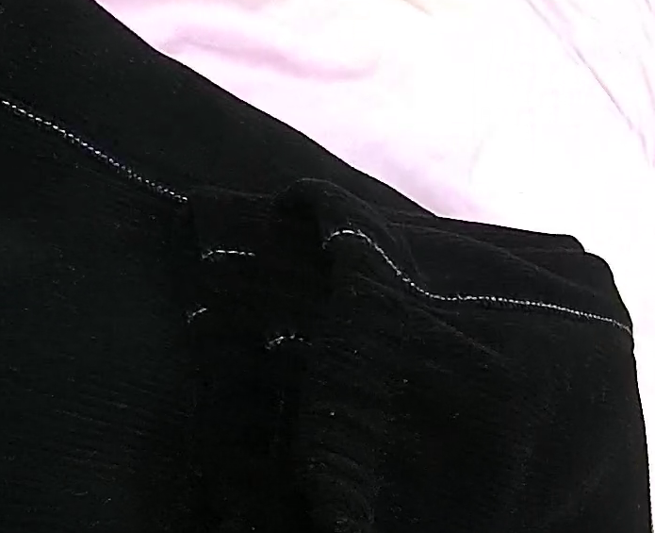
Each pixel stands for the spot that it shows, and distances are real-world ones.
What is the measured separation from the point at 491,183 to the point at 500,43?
0.534ft

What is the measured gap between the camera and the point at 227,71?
31.8 cm

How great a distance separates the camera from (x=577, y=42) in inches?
27.29

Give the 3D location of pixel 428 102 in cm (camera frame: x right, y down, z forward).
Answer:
(6.2, -10.0, 41.4)

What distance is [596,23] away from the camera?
724 millimetres

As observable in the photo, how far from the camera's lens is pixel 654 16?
32.47 inches

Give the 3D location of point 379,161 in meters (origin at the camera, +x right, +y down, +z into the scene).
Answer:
(0.028, -0.055, 0.365)

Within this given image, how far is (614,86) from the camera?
727mm

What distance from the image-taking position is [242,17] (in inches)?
13.23

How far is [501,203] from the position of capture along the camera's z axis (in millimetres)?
422

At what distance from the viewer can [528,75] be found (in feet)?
1.750

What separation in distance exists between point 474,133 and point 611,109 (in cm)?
32.2

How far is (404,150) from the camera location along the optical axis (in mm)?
382

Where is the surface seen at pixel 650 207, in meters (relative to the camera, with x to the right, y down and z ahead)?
(0.315, -0.069, 0.633)
